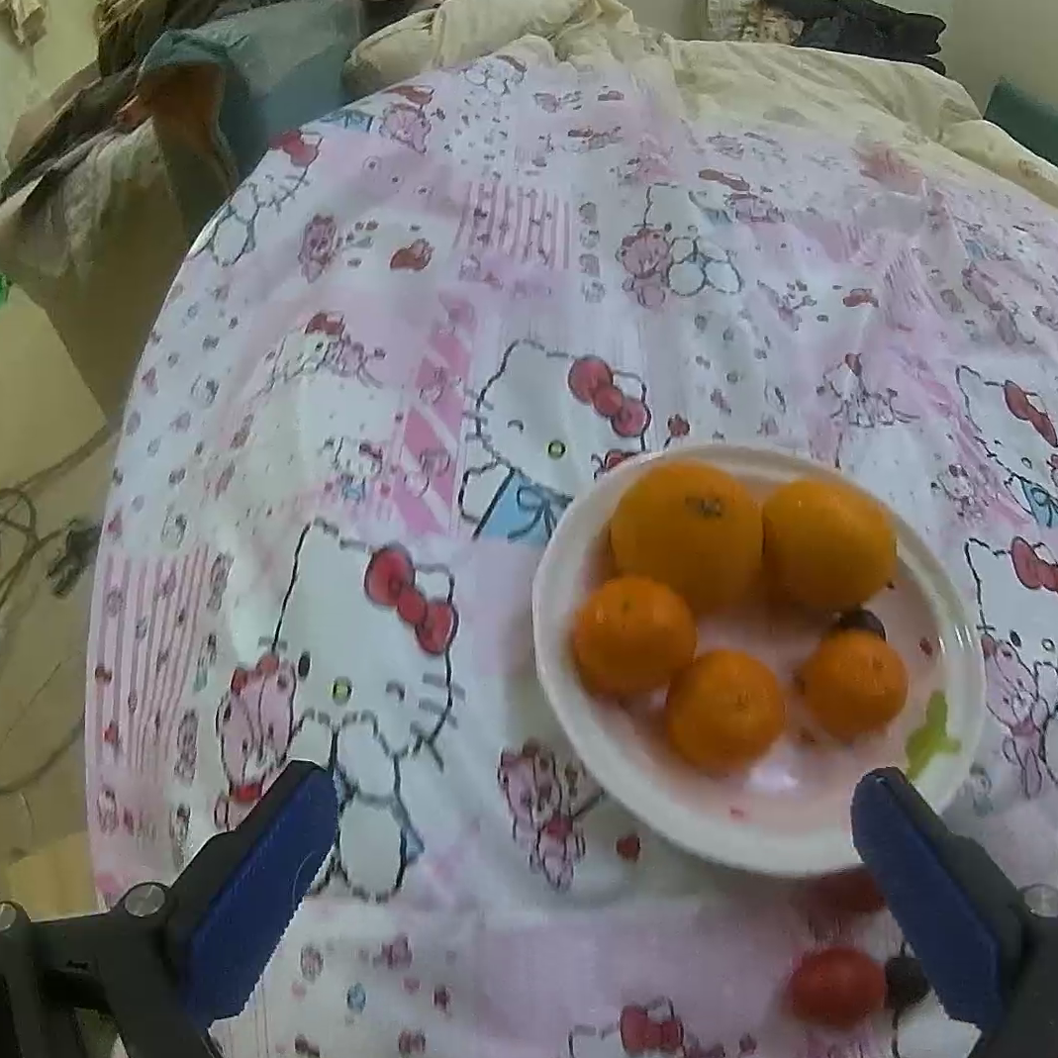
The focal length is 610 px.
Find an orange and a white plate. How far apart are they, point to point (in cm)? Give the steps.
Orange: pixel (685, 526), depth ≈ 22.4 cm
White plate: pixel (778, 819), depth ≈ 20.8 cm
Gap in the image plane ≈ 11.4 cm
Depth gap = 22.4 - 20.8 = 1.6 cm
Total distance = √(gap in the image plane² + depth gap²) = √(11.4² + 1.6²) = 11.5 cm
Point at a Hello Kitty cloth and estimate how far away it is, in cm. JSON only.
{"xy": [503, 279], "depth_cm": 33.9}
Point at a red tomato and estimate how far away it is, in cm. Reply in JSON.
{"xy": [838, 985], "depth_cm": 16.7}
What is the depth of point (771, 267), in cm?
40.2
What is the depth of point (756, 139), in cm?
55.7
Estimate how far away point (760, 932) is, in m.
0.193
